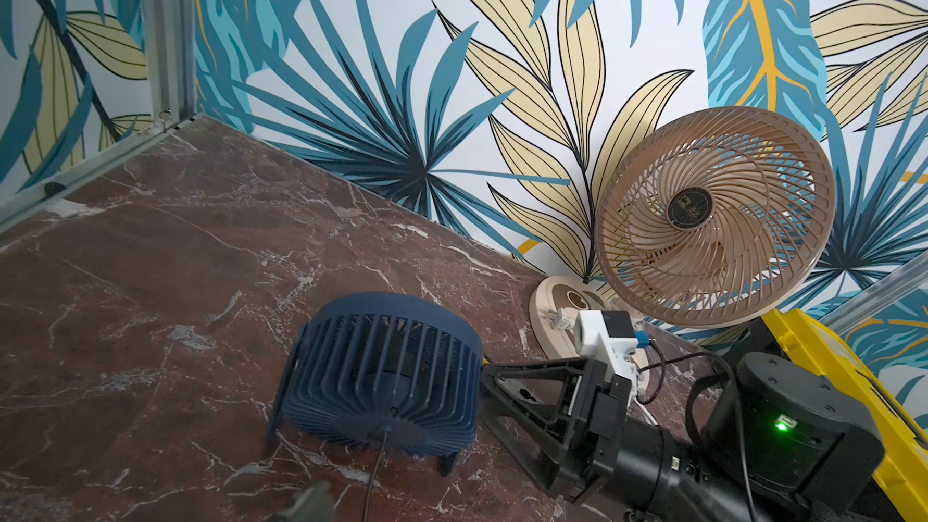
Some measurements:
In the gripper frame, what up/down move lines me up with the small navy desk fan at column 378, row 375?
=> Down by 43 mm
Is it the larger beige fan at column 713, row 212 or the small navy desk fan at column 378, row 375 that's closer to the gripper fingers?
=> The small navy desk fan
